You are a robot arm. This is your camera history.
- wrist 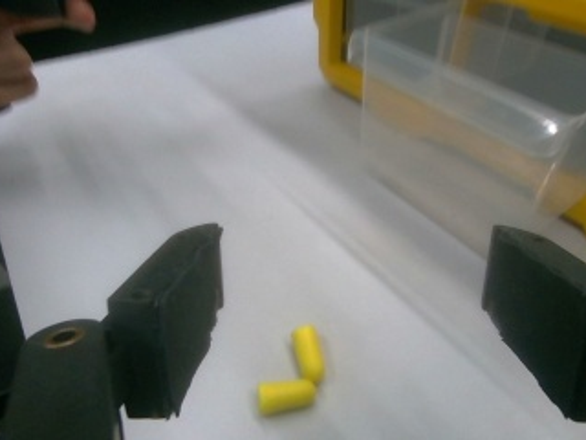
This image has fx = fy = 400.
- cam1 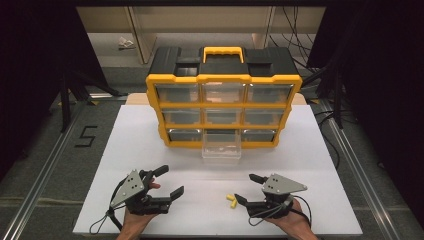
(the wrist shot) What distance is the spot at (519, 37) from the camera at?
20.3 cm.
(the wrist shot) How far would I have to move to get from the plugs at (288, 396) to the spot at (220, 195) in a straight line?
15.0 cm.
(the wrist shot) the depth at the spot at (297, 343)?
18.2 cm.
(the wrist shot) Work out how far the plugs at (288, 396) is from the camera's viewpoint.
16.4 cm.
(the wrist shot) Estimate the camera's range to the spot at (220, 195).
27.5 cm.
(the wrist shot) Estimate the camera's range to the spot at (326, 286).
21.6 cm.
